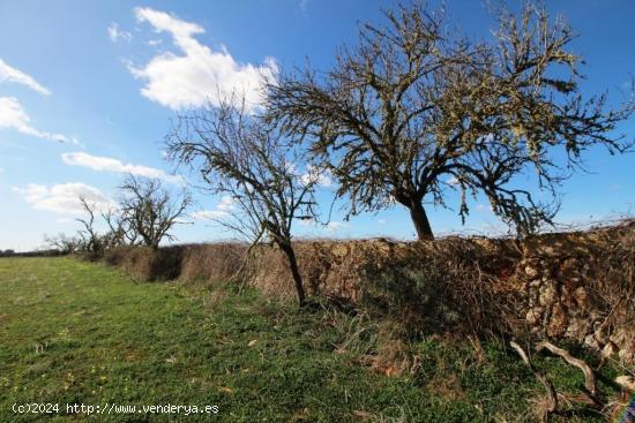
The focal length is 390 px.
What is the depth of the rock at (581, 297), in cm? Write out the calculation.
Edges: (577, 286), (585, 306)
Actual span: about 35.2 cm
Apparent span = sqrt((585 - 577)^2 + (306 - 286)^2) = 22 px
Distance = focal length * actual span / apparent span = 390 * 35.2 / 22 = 624.0 cm
